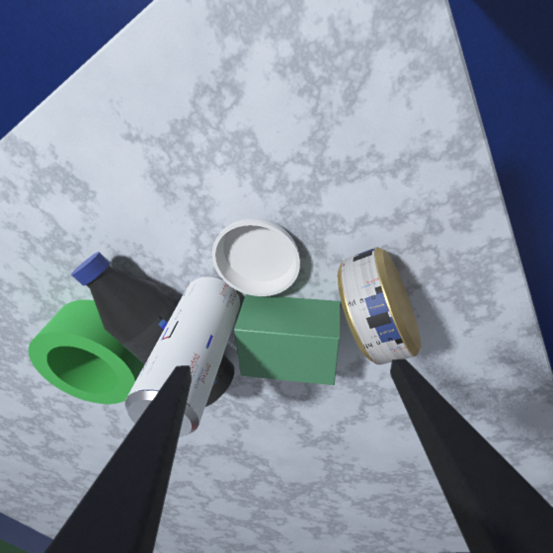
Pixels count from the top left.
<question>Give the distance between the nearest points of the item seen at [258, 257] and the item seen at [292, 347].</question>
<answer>1 centimetre</answer>
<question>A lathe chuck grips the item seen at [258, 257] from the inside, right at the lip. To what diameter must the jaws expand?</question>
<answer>7 centimetres</answer>
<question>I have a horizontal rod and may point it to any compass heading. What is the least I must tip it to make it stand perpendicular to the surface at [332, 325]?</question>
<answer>0°</answer>
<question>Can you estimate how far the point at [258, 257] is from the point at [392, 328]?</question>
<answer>13 centimetres</answer>
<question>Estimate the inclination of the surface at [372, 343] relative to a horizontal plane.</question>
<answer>7°</answer>
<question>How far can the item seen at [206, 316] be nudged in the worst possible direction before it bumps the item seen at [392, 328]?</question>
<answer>10 centimetres</answer>
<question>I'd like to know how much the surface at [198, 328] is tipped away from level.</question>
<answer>90°</answer>
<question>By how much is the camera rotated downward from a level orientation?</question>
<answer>52°</answer>
